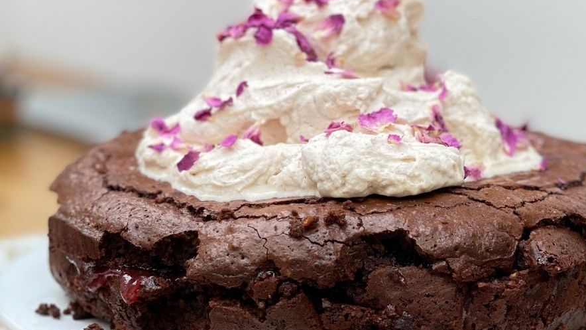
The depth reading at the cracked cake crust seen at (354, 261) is 55.8 centimetres.
